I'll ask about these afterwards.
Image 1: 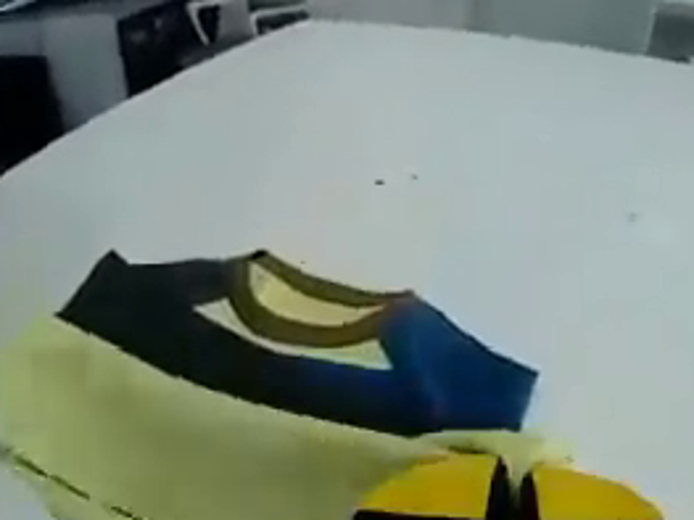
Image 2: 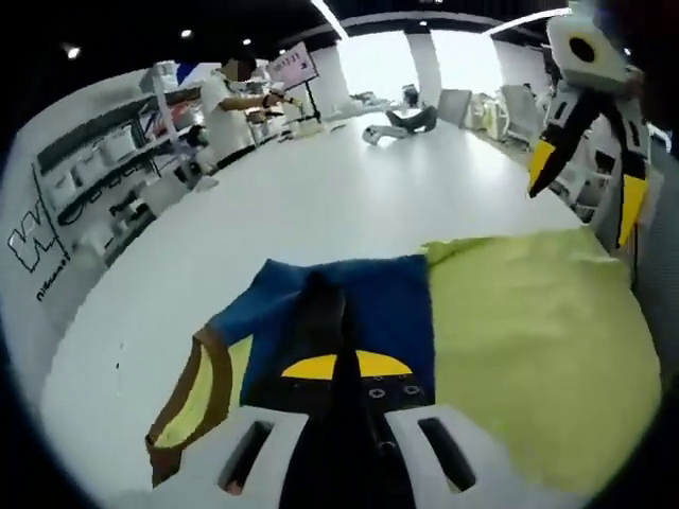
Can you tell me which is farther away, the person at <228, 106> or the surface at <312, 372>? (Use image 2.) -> The person at <228, 106>.
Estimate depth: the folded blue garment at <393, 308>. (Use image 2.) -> Roughly 15.4 cm.
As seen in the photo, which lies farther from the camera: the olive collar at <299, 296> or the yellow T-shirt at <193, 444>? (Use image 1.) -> The olive collar is more distant.
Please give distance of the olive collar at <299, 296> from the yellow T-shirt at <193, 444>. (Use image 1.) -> That's roughly 15.8 cm.
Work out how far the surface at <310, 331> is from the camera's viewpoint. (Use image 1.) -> Its depth is about 35.6 cm.
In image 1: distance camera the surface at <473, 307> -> Looks like 36.3 cm.
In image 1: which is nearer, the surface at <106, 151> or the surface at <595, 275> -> The surface at <595, 275>, by the look of it.
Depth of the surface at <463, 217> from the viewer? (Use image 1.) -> It's roughly 45.4 cm from the lens.
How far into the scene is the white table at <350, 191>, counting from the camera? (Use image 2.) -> Approximately 34.4 cm.
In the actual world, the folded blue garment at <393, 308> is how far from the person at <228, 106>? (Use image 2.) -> They're about 133.5 cm apart.
